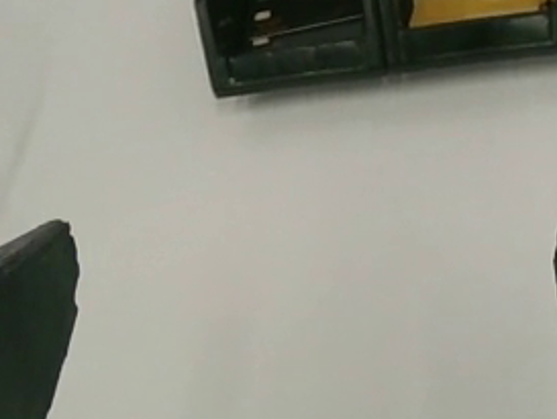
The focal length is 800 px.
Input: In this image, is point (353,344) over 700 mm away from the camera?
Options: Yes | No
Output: No
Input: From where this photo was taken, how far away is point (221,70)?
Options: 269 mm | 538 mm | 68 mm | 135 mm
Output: 538 mm
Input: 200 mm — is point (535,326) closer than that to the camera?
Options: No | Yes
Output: No
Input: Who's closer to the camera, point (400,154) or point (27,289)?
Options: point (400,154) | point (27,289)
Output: point (27,289)
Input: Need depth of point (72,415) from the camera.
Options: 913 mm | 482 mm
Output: 482 mm
